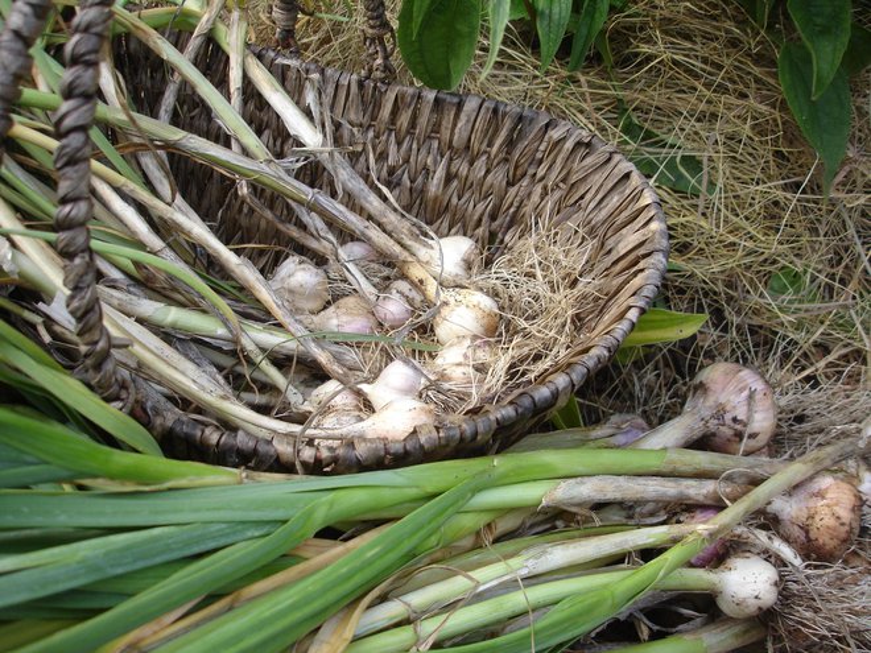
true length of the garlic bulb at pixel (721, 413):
9.5 cm
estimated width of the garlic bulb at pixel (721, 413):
5.7 cm
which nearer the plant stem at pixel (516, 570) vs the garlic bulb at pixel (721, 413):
the plant stem
